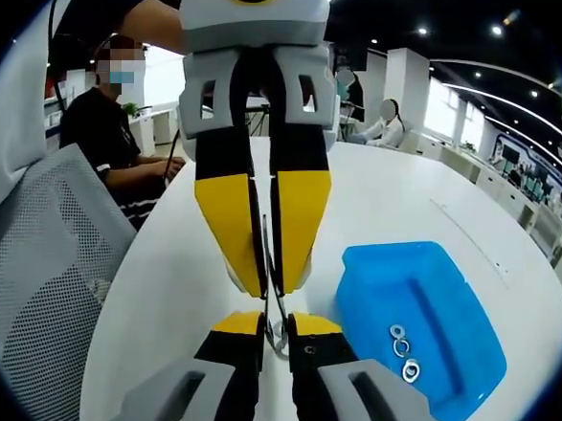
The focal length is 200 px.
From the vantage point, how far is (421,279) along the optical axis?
0.179 m

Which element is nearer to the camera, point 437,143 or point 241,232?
point 241,232

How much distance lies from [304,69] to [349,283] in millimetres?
151

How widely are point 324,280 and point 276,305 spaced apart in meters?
0.057

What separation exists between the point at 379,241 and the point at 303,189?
8.79 inches

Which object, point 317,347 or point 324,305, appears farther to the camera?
point 324,305

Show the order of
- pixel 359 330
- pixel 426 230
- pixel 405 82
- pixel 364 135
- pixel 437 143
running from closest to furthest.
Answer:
pixel 359 330 → pixel 426 230 → pixel 364 135 → pixel 437 143 → pixel 405 82

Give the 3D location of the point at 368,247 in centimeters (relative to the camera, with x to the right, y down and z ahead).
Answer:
(7.5, 3.1, 16.1)

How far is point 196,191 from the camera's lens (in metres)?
0.072

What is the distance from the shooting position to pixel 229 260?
72 millimetres

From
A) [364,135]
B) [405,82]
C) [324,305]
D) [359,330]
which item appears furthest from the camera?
[405,82]

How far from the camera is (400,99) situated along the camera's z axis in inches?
119.58

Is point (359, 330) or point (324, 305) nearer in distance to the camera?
point (359, 330)

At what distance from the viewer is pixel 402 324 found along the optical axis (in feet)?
0.470

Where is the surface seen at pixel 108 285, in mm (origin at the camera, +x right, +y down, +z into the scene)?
(-228, 95, 181)

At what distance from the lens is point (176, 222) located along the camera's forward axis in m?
0.257

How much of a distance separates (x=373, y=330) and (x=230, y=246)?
0.107 m

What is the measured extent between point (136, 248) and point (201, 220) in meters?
0.099

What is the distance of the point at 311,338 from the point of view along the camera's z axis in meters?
0.076

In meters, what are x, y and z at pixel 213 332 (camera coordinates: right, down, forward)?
(-0.030, 0.053, 0.074)

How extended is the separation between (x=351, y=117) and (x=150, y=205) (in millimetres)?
2373

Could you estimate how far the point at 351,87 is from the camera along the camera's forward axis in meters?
1.922

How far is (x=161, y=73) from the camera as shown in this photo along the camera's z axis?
3.160 metres
